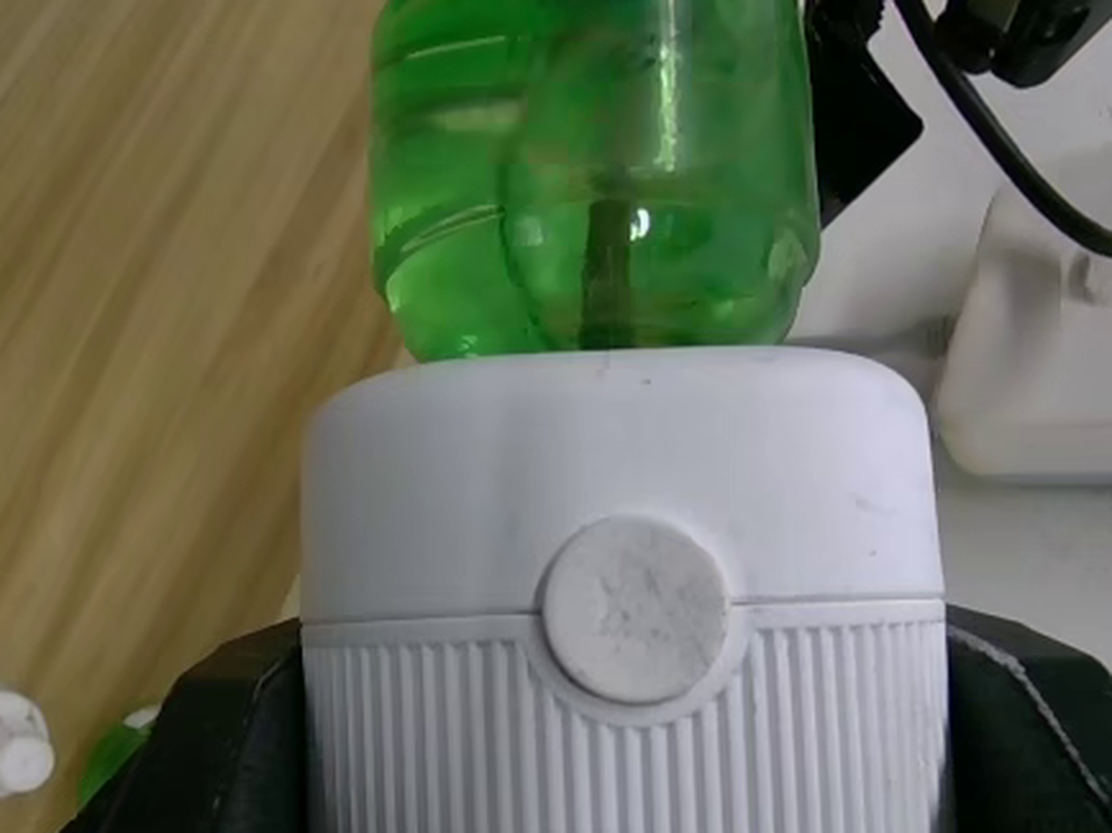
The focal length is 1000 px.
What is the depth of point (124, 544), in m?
0.28
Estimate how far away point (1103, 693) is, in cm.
7.1
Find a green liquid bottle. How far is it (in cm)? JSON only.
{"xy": [593, 108], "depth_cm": 9.5}
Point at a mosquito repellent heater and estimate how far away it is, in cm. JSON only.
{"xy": [621, 590], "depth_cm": 7.1}
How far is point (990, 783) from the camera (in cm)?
7.6
